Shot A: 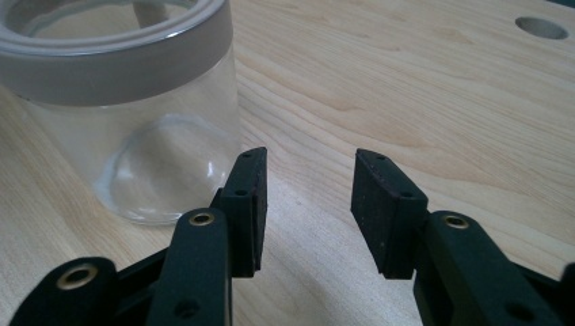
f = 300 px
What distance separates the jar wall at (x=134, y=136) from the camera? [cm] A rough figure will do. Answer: 10
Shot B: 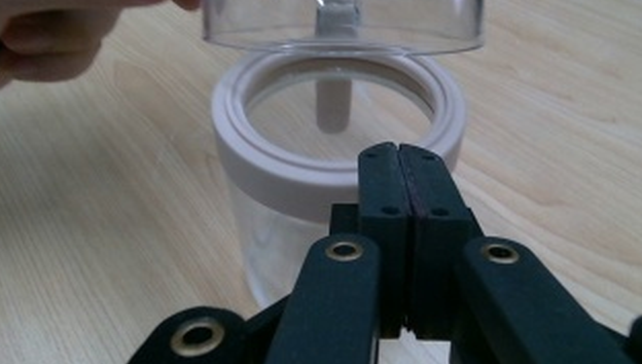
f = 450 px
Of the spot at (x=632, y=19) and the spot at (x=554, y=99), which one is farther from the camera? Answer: spot at (x=632, y=19)
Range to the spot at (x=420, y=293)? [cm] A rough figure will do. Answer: 8
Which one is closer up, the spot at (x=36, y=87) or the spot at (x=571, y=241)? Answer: spot at (x=571, y=241)
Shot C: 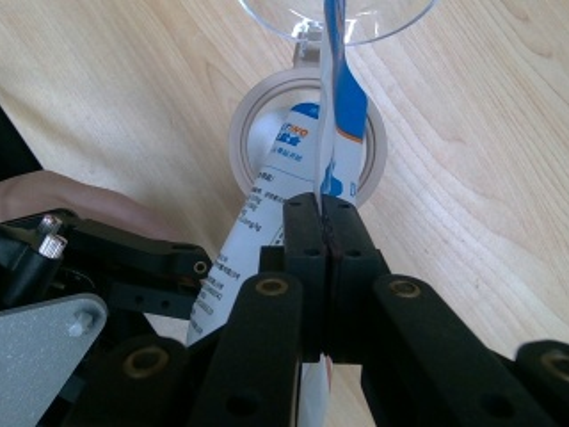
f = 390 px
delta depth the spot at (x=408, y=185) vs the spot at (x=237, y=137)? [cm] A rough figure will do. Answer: 10
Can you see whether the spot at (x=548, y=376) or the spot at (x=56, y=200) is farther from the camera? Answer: spot at (x=56, y=200)
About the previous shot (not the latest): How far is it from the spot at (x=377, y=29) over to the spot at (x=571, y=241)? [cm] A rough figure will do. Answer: 17
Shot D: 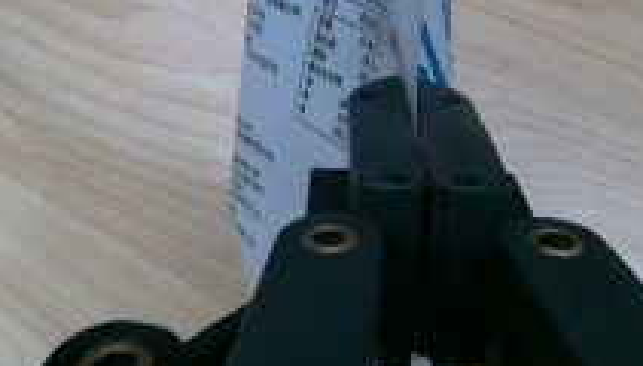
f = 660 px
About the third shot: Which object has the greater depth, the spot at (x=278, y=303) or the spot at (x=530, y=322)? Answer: spot at (x=530, y=322)
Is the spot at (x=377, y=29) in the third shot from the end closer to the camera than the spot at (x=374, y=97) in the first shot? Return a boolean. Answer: true
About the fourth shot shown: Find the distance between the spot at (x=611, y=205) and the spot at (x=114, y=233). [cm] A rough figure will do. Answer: 18
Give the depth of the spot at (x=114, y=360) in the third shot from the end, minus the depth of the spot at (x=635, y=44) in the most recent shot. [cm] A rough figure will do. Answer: -9
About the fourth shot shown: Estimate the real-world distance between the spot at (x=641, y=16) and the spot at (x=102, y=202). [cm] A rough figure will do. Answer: 23
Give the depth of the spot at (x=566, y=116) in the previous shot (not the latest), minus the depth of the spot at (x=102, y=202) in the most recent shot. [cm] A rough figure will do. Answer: 5
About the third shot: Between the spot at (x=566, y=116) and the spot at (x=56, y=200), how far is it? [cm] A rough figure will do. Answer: 35
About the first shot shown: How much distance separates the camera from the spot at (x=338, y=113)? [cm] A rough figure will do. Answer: 20
